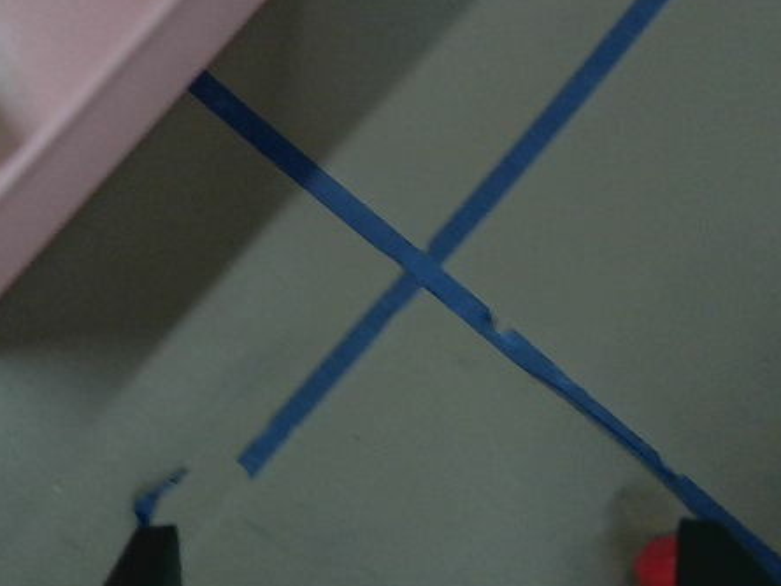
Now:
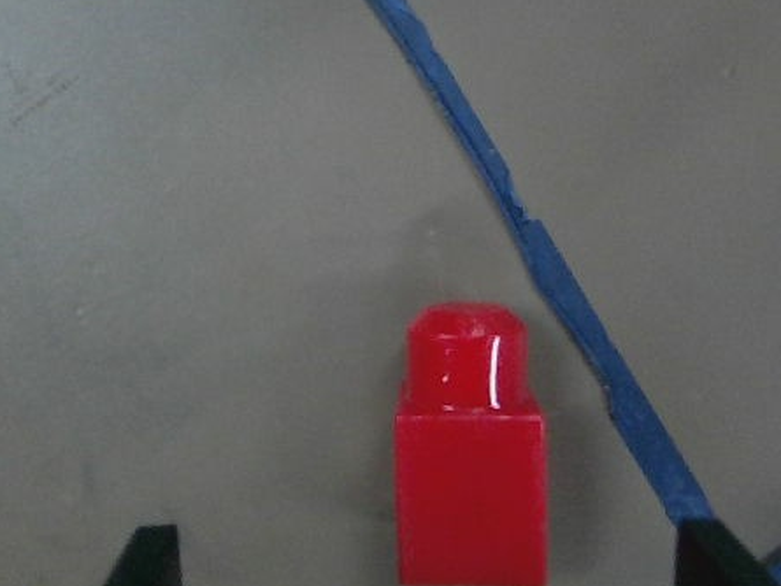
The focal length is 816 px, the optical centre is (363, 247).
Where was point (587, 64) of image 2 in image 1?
[681, 379]
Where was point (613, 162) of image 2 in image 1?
[714, 428]
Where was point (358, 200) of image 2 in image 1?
[575, 497]
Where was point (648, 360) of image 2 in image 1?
[772, 533]
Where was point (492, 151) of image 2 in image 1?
[644, 445]
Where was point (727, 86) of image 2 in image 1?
[764, 366]
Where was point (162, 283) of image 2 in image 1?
[473, 583]
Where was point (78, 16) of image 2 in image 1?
[376, 445]
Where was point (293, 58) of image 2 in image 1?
[512, 429]
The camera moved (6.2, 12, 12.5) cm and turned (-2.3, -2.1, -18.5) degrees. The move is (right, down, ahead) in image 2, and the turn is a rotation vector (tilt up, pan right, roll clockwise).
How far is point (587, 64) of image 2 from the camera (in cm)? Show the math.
Match in image 1: (681, 379)
Lens distortion: small
Without the rotation = (681, 379) rotated by (2.3, 2.1, 18.5) degrees = (659, 447)
Disparity in y = 447 - 64 = 383 px
Pixels from centre = 447 - 247 = 200 px
Depth = (focal length * move down - pixels from centre * move ahead) / disparity = (816 * 12 - 200 * 12.5) / 383 = (9792 - 2500) / 383 = 7292 / 383 = 19.0 cm
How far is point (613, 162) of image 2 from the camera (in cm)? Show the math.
Match in image 1: (714, 428)
Lens distortion: small
Without the rotation = (714, 428) rotated by (2.3, 2.1, 18.5) degrees = (674, 504)
Disparity in y = 504 - 162 = 342 px
Pixels from centre = 504 - 247 = 257 px
Depth = (focal length * move down - pixels from centre * move ahead) / disparity = (816 * 12 - 257 * 12.5) / 342 = (9792 - 3212.5) / 342 = 6579.5 / 342 = 19.2 cm
